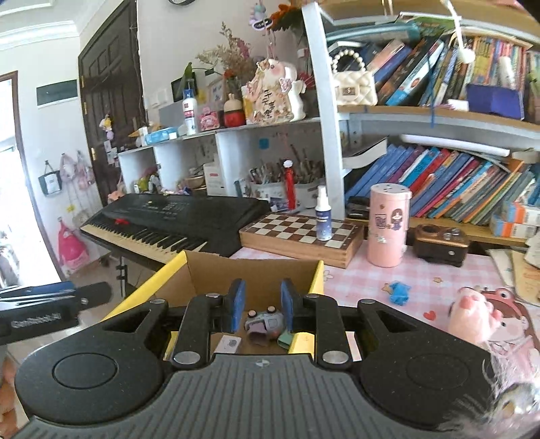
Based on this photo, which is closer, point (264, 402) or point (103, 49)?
point (264, 402)

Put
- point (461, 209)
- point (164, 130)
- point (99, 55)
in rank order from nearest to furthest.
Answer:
point (461, 209) < point (164, 130) < point (99, 55)

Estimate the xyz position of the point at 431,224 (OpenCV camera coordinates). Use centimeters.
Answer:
(40.6, 0.1, 49.8)

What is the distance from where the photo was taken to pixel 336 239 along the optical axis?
537mm

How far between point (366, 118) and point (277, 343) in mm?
589

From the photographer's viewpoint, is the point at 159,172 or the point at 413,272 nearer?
the point at 413,272

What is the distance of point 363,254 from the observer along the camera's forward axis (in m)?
0.54

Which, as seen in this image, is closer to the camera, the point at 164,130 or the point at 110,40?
the point at 164,130

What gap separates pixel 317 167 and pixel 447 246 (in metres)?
0.52

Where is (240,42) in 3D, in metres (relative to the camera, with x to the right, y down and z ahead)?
(-0.067, -0.625, 0.704)

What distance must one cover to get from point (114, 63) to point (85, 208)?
55.13 inches

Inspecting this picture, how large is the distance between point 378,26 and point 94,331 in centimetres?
65.8

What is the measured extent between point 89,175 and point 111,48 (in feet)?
4.12

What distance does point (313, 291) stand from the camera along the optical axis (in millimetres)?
264

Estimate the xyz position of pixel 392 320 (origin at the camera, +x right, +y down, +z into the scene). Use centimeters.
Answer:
(4.5, 3.2, 7.2)

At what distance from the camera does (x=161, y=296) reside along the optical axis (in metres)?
0.36

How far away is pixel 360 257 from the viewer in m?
0.53

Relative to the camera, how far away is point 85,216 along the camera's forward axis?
6.764 ft

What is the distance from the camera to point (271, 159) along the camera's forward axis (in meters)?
1.00

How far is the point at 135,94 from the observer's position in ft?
4.42

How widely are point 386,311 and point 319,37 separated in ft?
2.04

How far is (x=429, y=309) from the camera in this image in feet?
1.13

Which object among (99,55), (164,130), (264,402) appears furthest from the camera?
(99,55)
